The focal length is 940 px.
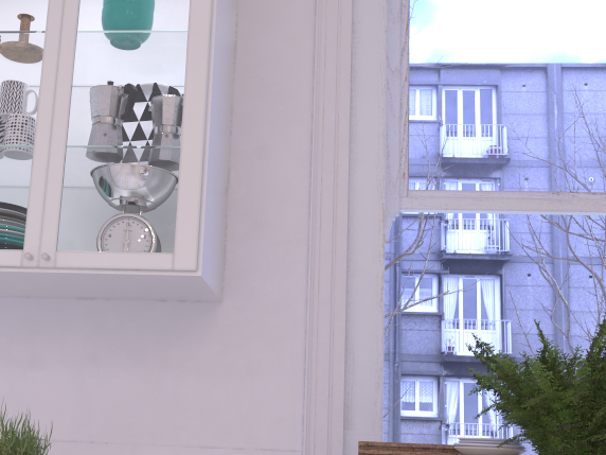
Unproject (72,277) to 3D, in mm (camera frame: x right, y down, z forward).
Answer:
(-591, 128, 2382)

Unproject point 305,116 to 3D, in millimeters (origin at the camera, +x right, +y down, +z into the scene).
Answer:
(7, -331, 2803)

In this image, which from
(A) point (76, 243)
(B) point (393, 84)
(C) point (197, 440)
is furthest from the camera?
(B) point (393, 84)

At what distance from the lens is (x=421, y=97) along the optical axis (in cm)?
296

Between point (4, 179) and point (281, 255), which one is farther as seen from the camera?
point (281, 255)

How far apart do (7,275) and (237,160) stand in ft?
2.50

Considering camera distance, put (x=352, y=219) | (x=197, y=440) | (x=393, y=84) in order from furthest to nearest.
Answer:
(x=393, y=84), (x=352, y=219), (x=197, y=440)

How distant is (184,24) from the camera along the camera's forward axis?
246 centimetres

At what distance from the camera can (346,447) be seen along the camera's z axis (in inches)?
102

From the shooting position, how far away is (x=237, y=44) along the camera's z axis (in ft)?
9.41

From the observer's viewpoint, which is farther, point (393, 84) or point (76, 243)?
point (393, 84)

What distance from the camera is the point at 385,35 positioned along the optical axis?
2890 millimetres

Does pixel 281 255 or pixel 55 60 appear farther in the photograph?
pixel 281 255

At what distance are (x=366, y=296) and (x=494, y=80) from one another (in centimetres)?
82

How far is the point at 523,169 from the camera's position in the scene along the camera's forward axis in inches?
114

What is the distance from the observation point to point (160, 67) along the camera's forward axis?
2433 millimetres

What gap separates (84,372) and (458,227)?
3853mm

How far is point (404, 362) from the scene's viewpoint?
5927 millimetres

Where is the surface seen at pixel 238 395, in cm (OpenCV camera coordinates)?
(-18, 47, 261)

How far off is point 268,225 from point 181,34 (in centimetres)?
61

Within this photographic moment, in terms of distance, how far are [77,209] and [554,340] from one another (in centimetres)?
422

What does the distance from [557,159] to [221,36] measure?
1085 mm

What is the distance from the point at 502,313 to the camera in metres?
5.97
